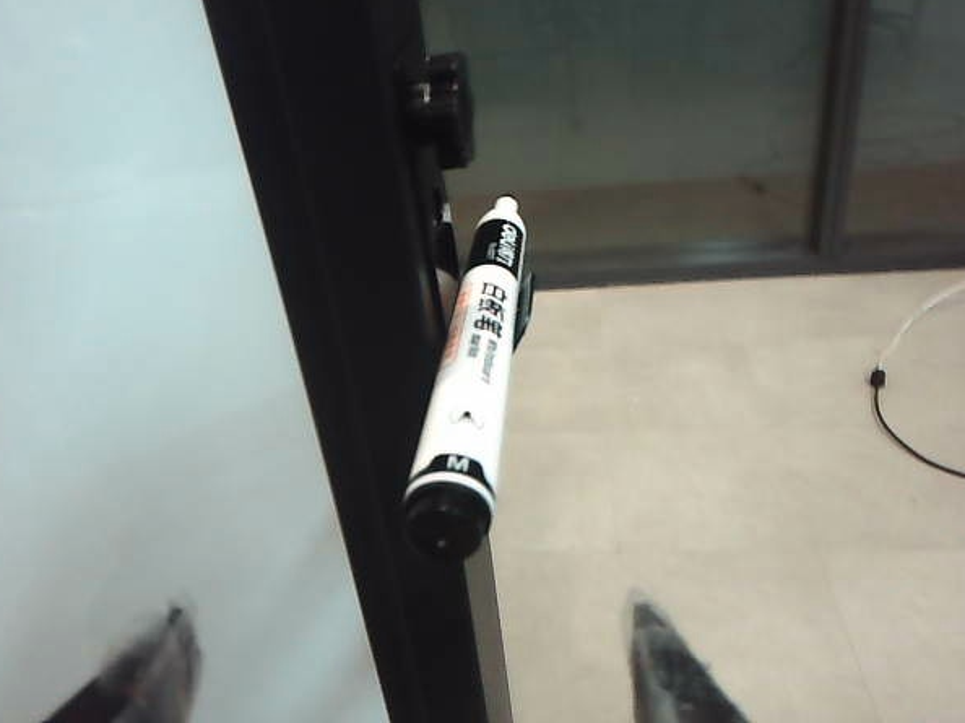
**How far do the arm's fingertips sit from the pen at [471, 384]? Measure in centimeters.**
5.2 cm

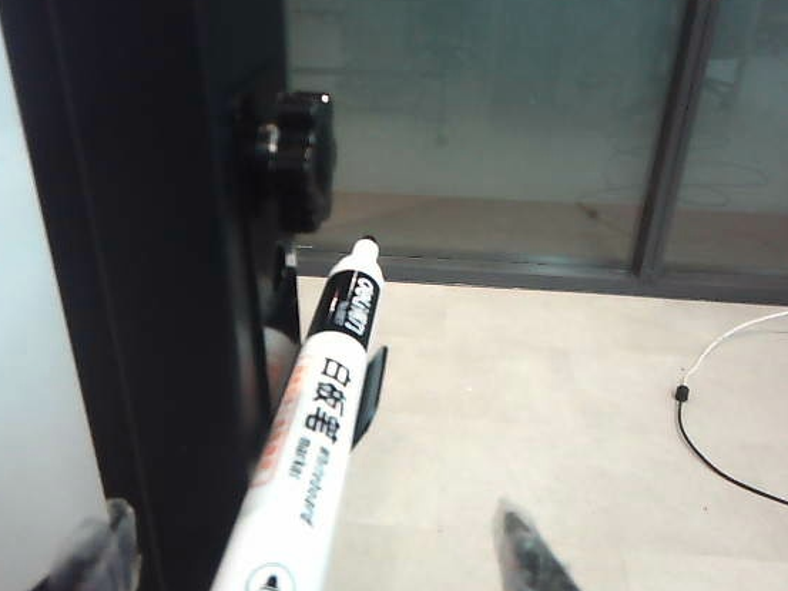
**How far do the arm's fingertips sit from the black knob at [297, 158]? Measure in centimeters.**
5.3 cm

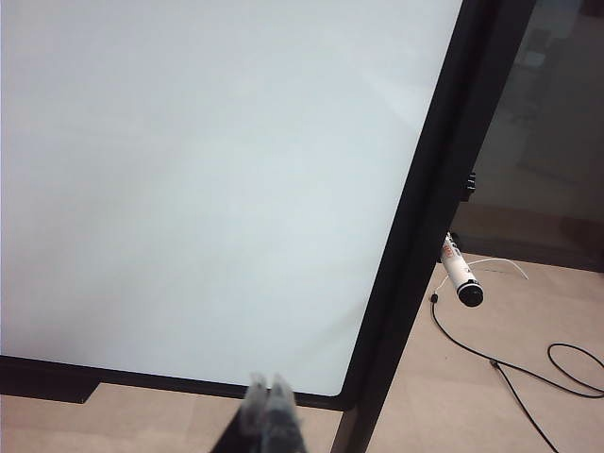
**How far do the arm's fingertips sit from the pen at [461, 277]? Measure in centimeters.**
22.6 cm

